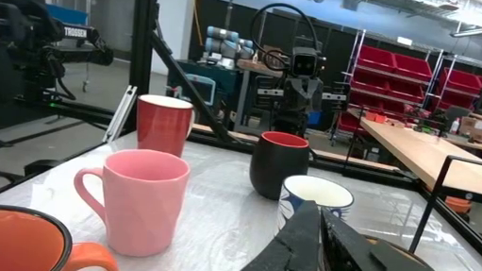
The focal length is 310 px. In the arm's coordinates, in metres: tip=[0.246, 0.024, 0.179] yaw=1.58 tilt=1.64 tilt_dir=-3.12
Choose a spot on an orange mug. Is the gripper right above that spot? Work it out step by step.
Orange mug: at (32, 257)
Going straight down, the gripper lands: below the image
Error right in the image ≈ -0.164 m
Error up in the image ≈ 0.082 m
Image right, in the arm's axes = (cos(yaw), sin(yaw)) = (cos(1.58), sin(1.58)) = (-0.009, 1.000)
Image up, in the arm's axes = (-sin(yaw), cos(yaw)) = (-1.000, -0.009)
Move = error right · image right + error up · image up = -0.164 · (-0.009, 1.000) + 0.082 · (-1.000, -0.009) = (-0.081, -0.165) m
Goal = tip + move = (0.246, 0.024) + (-0.081, -0.165) = (0.165, -0.141) m
Length of the move = √((-0.081)² + (-0.165)²) = 0.184 m
Lined up (within 0.02 m)? 0.184 ≥ 0.02, so no
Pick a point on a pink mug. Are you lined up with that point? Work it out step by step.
Pink mug: at (137, 195)
Going straight down, the gripper lands: below the image
Error right in the image ≈ -0.137 m
Error up in the image ≈ 0.180 m
Image right, in the arm's axes = (cos(yaw), sin(yaw)) = (cos(1.58), sin(1.58)) = (-0.009, 1.000)
Image up, in the arm's axes = (-sin(yaw), cos(yaw)) = (-1.000, -0.009)
Move = error right · image right + error up · image up = -0.137 · (-0.009, 1.000) + 0.180 · (-1.000, -0.009) = (-0.179, -0.139) m
Goal = tip + move = (0.246, 0.024) + (-0.179, -0.139) = (0.067, -0.115) m
Length of the move = √((-0.179)² + (-0.139)²) = 0.227 m
Lined up (within 0.02 m)? 0.227 ≥ 0.02, so no
